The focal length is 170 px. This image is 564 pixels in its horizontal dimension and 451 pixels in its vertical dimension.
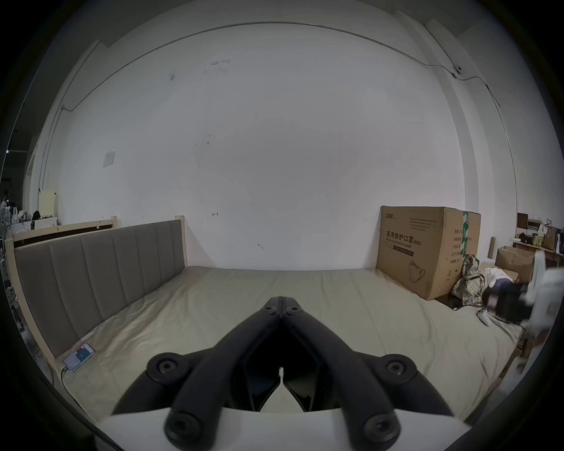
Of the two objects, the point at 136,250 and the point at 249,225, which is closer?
the point at 136,250

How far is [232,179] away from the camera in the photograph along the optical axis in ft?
3.644

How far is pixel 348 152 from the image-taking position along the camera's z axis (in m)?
1.105

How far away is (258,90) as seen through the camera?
40.78 inches

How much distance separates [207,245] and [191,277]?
28.7 cm

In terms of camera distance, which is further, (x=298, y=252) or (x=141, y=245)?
(x=298, y=252)

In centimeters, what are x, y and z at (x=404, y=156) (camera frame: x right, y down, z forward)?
(106.3, -60.6, 110.8)

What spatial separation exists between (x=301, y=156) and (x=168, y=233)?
103.2cm

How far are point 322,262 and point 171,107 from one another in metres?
1.869

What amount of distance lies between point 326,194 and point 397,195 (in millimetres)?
635

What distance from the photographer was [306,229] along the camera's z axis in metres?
1.158

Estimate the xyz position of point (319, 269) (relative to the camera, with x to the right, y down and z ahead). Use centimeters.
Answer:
(27.6, 32.7, 120.2)

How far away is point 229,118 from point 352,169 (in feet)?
3.297

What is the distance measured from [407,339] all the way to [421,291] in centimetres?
42.9

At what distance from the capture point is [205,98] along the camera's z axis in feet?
3.372

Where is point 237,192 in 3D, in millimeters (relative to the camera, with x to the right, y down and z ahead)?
(-313, -236, 1121)

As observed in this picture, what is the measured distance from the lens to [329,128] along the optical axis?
1.082m

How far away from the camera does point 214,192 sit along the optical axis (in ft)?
3.662

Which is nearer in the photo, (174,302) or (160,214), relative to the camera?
(174,302)

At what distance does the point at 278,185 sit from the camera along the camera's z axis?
112.3 centimetres

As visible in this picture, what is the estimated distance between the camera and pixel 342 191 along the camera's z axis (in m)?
1.137
